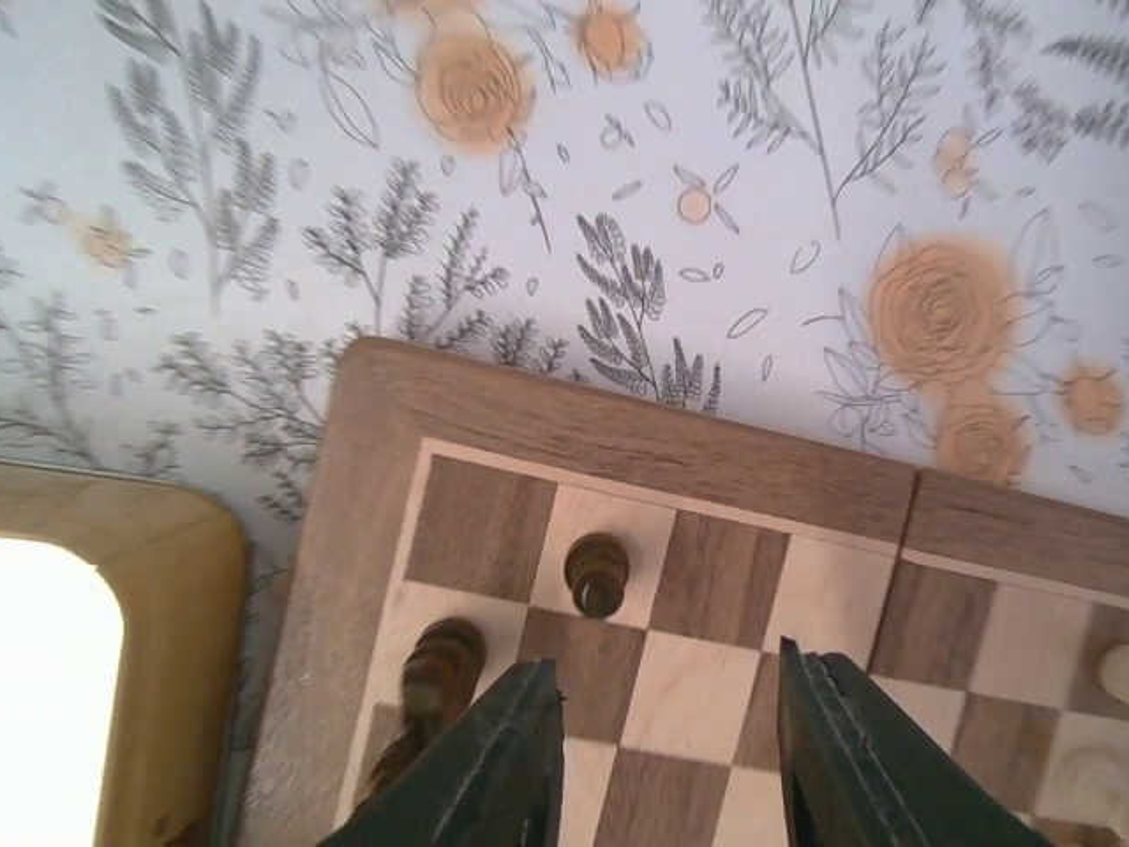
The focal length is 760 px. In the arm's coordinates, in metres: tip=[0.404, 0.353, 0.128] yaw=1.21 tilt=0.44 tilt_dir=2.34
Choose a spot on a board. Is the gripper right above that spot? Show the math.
Board: pixel (935, 574)
Going straight down, the gripper lands at: (626, 569)
Gap right in the picture ≈ 0.083 m
Gap up in the picture ≈ -0.009 m
Picture right, in the arm's axes = (cos(yaw), sin(yaw)) = (cos(1.21), sin(1.21)) = (0.353, 0.936)
Picture up, in the arm's axes = (-sin(yaw), cos(yaw)) = (-0.936, 0.353)
Move = gap right × picture right + gap up × picture up = 0.083 × (0.353, 0.936) + (-0.009) × (-0.936, 0.353) = (0.038, 0.075) m
New position = tip + move = (0.404, 0.353) + (0.038, 0.075) = (0.442, 0.428) m
Length of the move = √(0.038² + 0.075²) = 0.084 m
Lined up (within 0.02 m)? 0.084 ≥ 0.02, so no
